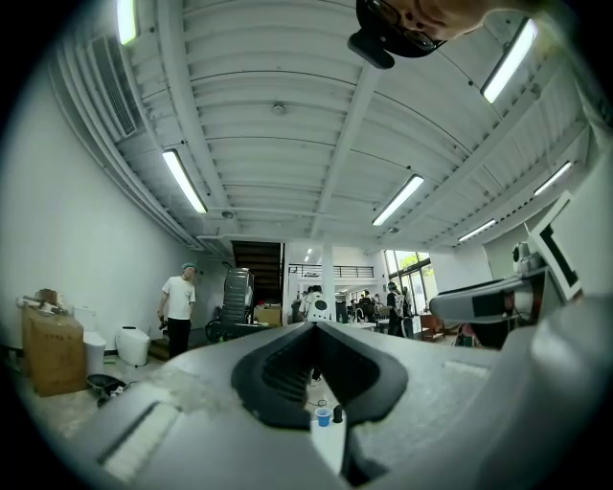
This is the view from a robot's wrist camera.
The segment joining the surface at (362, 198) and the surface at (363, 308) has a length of 264 centimeters.
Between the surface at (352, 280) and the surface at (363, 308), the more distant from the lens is the surface at (352, 280).
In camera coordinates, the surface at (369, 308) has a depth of 341 centimeters.
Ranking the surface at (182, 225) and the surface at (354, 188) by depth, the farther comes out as the surface at (182, 225).
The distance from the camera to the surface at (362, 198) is 228 centimeters.
